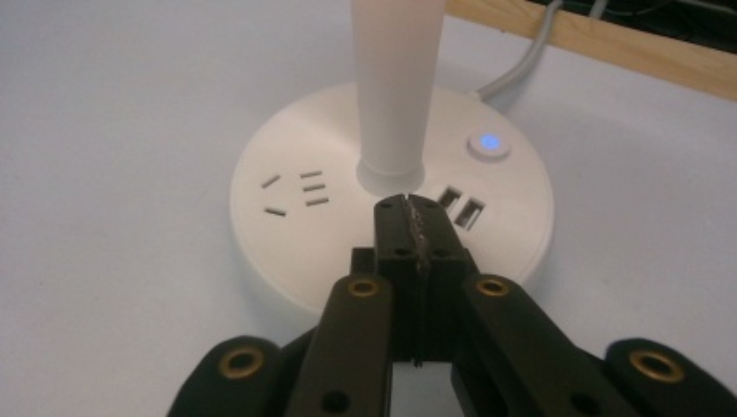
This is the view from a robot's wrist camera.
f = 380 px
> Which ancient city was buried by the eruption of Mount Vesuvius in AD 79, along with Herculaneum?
Pompeii
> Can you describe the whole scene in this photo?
A white device with a round base and an upright column stands on a pale surface, with power sockets, USB ports and a glowing blue button on its base. A light-coloured cable runs from behind it towards a wooden edge at the top right. The black jaws of a gripper reach in from the bottom of the picture.
> How far into the scene is the lit button seen at (487, 143), counting from the camera? Use a full sentence.
The camera is separated from the lit button seen at (487, 143) by 14.2 cm.
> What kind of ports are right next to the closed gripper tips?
Two USB ports
> I'd like the distance from the camera to point (289, 202). Use a full sentence.
In this image, the depth of point (289, 202) is roughly 12.9 cm.
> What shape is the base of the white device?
The base is round, like a flat disc.
